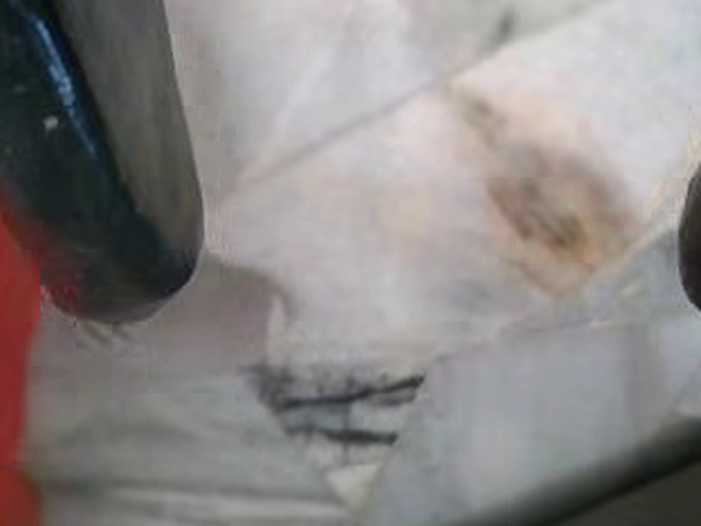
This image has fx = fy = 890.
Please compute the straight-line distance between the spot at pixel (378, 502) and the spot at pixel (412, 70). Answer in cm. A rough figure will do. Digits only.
50
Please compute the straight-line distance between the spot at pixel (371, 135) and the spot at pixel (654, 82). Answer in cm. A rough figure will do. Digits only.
26
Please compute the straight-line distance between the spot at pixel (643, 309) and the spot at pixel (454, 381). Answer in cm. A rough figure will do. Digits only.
21
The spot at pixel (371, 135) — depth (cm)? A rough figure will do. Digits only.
78
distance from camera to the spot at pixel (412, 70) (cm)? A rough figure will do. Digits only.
76
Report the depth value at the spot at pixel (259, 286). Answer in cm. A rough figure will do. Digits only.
84
